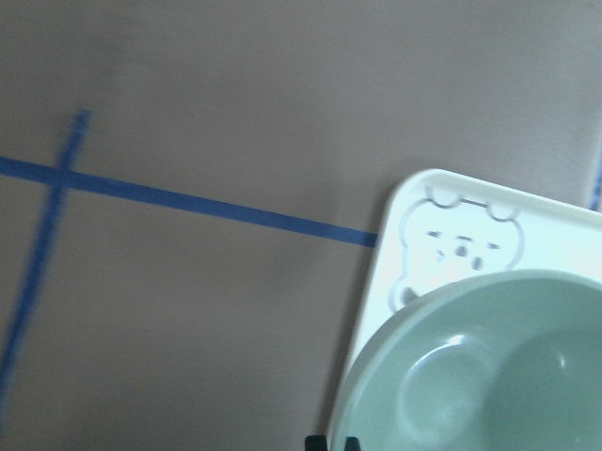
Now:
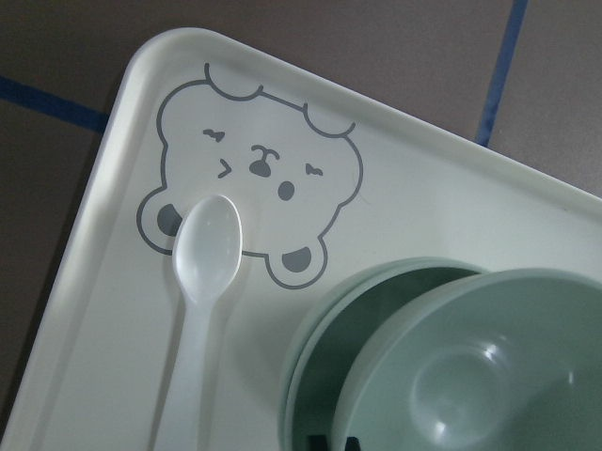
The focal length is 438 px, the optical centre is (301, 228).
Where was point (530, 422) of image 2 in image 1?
out of view
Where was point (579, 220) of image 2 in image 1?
out of view
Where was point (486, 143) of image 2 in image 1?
[595, 206]
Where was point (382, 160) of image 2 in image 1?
[535, 232]
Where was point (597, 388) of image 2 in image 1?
out of view
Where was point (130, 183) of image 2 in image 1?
[386, 276]
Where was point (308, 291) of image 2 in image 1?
hidden
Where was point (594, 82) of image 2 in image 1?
out of view
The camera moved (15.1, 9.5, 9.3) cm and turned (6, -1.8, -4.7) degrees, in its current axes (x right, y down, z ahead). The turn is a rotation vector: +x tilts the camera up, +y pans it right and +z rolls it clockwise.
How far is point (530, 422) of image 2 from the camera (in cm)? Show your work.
Same point in image 1: out of view, so can't triangulate
Depth by eye ≈ 20.2 cm
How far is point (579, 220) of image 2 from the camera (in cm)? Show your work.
Same point in image 1: out of view, so can't triangulate
Depth by eye ≈ 29.0 cm
